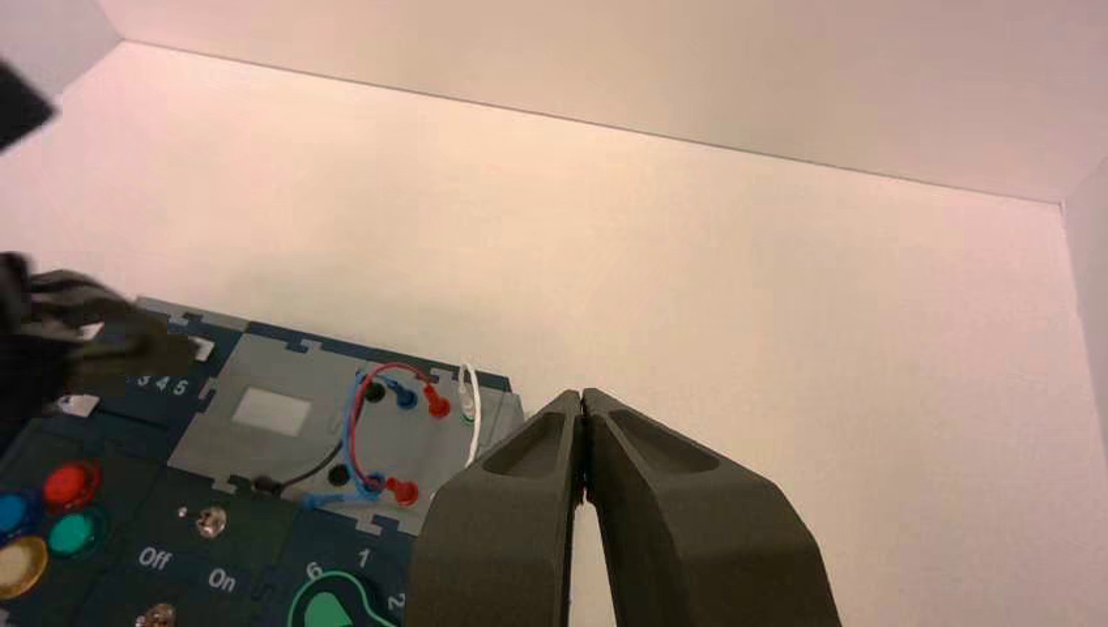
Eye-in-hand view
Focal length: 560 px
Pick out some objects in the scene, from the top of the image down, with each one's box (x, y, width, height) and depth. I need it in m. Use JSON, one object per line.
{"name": "blue wire", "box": [302, 371, 78, 137], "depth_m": 0.326}
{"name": "red push button", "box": [43, 461, 59, 54], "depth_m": 0.337}
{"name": "green push button", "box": [47, 511, 56, 47], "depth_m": 0.323}

